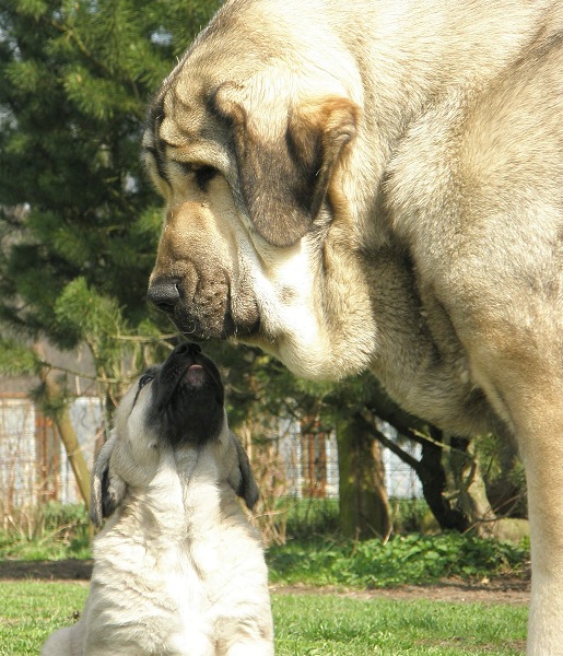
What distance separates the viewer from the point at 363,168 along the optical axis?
8.29ft

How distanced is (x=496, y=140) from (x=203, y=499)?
2.13m

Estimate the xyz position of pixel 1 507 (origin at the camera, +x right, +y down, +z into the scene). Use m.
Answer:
(-3.41, 2.19, 11.94)

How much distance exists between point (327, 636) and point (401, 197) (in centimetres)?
335

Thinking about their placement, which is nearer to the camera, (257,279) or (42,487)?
(257,279)

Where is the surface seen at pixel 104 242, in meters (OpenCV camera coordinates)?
(-1.49, -0.72, 8.23)

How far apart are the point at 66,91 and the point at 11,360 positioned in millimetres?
2237

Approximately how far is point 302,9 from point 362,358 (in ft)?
3.15

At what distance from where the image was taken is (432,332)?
249 cm

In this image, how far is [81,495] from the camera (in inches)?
491

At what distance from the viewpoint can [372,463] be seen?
9.55 metres

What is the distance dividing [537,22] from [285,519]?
8.19 m

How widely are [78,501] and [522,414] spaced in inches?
458

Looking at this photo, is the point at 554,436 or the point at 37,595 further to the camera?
the point at 37,595

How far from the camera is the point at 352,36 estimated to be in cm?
258

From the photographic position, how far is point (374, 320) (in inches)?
104

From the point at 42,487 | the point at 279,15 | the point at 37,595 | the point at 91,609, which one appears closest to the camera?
the point at 279,15

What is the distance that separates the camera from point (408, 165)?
2.44m

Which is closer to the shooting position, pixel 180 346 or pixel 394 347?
pixel 394 347

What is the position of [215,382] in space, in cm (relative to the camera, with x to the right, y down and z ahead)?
(-27, 23, 409)

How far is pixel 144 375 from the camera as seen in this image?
14.8 feet

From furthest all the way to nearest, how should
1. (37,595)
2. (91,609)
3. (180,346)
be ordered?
1. (37,595)
2. (180,346)
3. (91,609)

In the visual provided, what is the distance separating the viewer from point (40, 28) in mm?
8211
